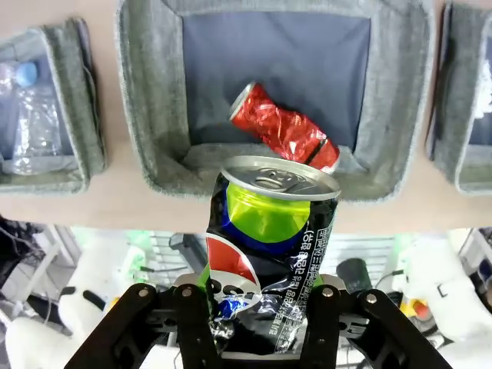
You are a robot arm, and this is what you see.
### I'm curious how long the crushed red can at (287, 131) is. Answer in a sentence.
The span of the crushed red can at (287, 131) along its longest direction is 13.7 cm.

